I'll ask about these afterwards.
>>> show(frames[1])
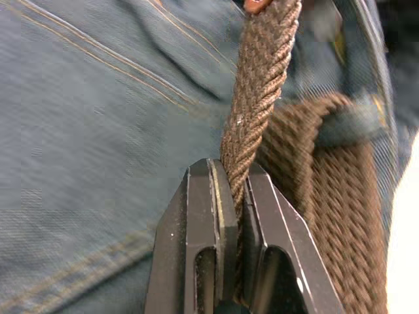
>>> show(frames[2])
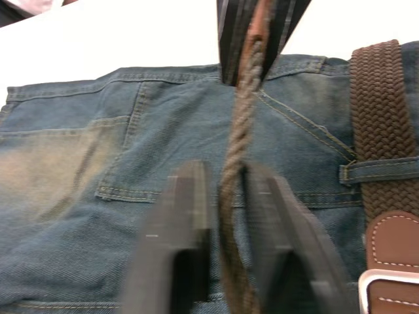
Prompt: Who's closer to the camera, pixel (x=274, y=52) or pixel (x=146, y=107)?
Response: pixel (x=274, y=52)

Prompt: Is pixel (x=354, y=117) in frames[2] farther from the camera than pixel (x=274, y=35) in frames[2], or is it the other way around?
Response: pixel (x=354, y=117) in frames[2]

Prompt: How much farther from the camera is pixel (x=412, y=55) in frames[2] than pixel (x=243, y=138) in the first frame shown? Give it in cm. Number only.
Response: 11.9

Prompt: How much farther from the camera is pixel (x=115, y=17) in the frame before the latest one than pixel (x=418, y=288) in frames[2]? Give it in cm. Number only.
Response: 3.0

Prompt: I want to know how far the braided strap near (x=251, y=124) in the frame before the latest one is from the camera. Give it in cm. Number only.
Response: 7.1

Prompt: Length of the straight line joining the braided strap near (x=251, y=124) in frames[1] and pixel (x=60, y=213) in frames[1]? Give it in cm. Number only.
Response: 9.0

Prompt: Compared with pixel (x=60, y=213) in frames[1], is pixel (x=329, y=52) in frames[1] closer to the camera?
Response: no

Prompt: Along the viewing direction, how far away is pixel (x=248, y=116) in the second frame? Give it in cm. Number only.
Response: 8.6

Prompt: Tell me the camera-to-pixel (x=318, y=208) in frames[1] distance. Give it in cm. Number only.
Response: 11.6

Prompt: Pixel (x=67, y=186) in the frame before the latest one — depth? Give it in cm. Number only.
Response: 11.4

